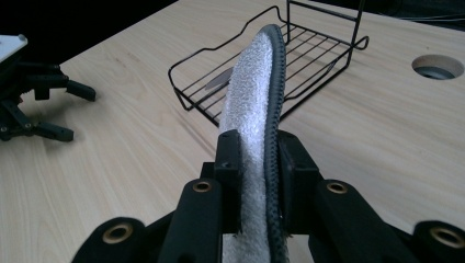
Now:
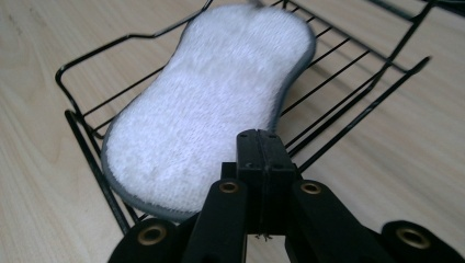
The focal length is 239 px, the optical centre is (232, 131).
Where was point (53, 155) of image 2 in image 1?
[158, 121]
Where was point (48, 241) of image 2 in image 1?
[165, 158]
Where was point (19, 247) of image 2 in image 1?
[151, 162]
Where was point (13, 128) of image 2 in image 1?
[133, 113]
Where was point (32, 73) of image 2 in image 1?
[137, 86]
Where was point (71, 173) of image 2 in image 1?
[171, 128]
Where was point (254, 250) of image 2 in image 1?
hidden
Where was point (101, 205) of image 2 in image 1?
[190, 139]
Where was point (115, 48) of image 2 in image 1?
[183, 66]
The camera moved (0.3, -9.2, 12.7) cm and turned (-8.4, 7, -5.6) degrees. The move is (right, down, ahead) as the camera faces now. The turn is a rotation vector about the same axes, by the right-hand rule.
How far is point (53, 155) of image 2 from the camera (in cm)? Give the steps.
Match in image 1: (158, 121)
Lens distortion: small
Corrected for the turn = (158, 121) rotated by (8.4, -7, 5.6) degrees = (126, 75)
Parallax in y = 75 − 155 = -80 px
Pixels from centre = 75 − 131 = -56 px
Depth = (focal length × move down − pixels from centre × move ahead) ÷ parallax = (239 × (-9.2) − (-56) × 12.7) ÷ (-80) = (-2198.8 − (-711.2)) ÷ (-80) = -1487.6 ÷ (-80) = 18.6 cm
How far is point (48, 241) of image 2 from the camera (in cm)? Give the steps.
Match in image 1: (165, 158)
Lens distortion: small
Corrected for the turn = (165, 158) rotated by (8.4, -7, 5.6) degrees = (132, 115)
Parallax in y = 115 − 241 = -126 px
Pixels from centre = 115 − 131 = -16 px
Depth = (focal length × move down − pixels from centre × move ahead) ÷ parallax = (239 × (-9.2) − (-16) × 12.7) ÷ (-126) = (-2198.8 − (-203.2)) ÷ (-126) = -1995.6 ÷ (-126) = 15.8 cm
